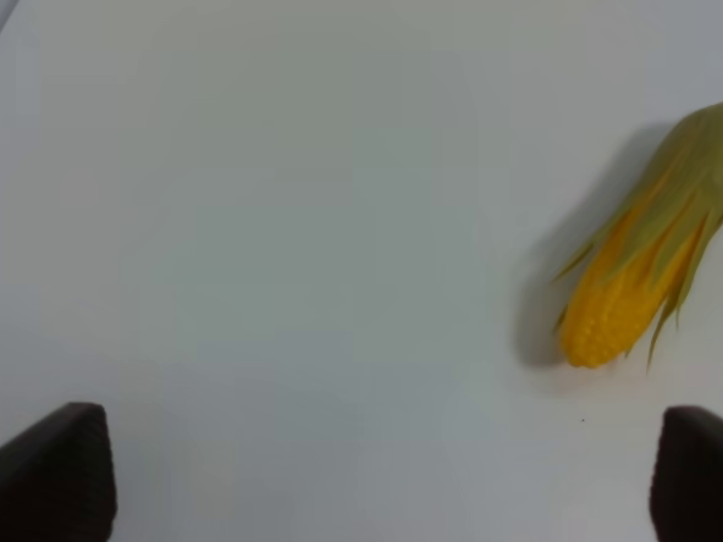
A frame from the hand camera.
Prompt: Is distance camera to pixel column 365, row 176 smaller than 40in?
Response: Yes.

Prompt: Between pixel column 494, row 216 and pixel column 683, row 473, what's the distance, in inches?
Response: Approx. 12.7in.

Prompt: If I'm looking through this camera, how far away is pixel column 494, row 216, in inches?
Response: Approx. 16.9in.

